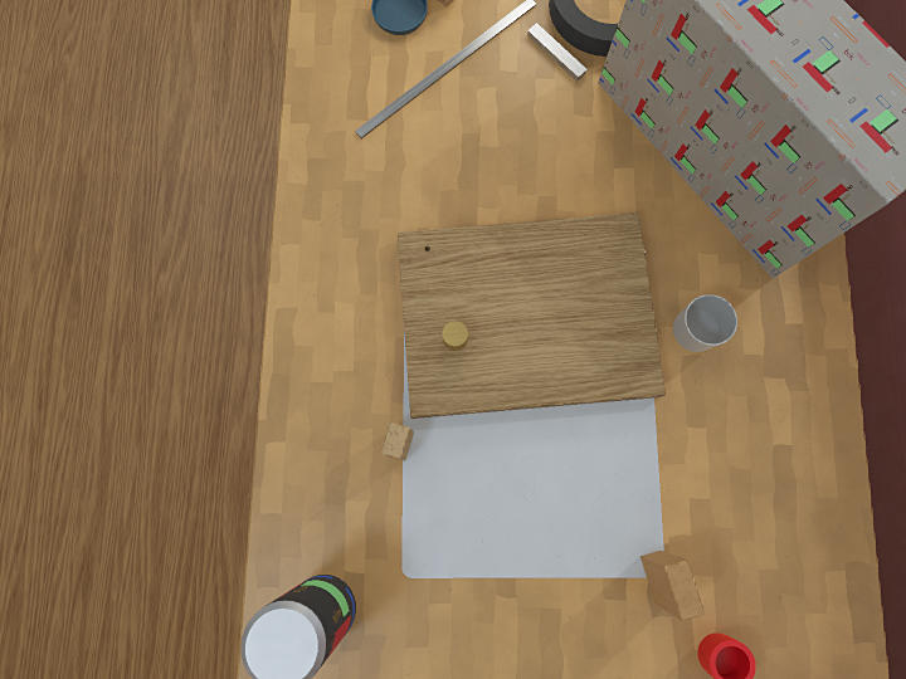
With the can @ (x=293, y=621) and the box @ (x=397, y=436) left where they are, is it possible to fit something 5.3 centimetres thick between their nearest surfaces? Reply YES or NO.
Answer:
YES
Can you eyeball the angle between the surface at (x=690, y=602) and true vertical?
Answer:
Around 90°
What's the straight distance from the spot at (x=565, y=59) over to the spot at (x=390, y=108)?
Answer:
Around 17.1 centimetres
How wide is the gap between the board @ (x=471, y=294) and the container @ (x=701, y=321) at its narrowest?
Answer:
Around 1.9 centimetres
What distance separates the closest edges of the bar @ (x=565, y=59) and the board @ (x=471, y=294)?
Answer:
Around 14.1 centimetres
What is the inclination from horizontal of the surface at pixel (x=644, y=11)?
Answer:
Around 90°
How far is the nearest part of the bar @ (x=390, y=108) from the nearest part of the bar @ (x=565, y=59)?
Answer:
Around 1.9 centimetres
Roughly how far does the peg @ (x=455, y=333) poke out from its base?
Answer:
Around 2.1 centimetres
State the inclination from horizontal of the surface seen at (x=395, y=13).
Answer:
Around 0°
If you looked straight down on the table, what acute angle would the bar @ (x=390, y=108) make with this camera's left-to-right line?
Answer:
Around 40°
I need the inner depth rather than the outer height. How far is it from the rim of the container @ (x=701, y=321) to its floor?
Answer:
Around 3.5 centimetres
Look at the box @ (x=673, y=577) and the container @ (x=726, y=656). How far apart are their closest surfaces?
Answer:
Around 3.6 centimetres
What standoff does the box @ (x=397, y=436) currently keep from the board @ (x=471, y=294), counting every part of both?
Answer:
Around 1.0 centimetres
